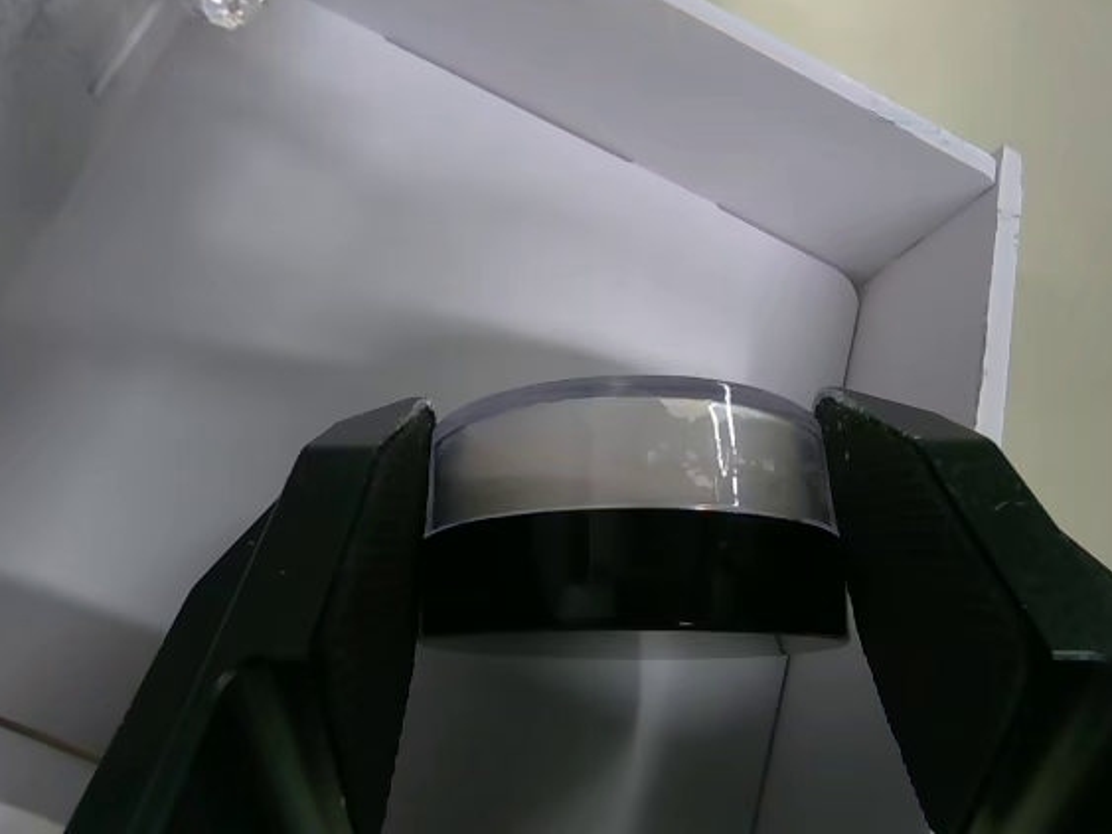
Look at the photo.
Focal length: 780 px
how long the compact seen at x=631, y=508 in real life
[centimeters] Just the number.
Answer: 4.4
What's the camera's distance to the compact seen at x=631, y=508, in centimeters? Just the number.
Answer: 7.4
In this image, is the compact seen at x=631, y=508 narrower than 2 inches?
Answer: Yes.
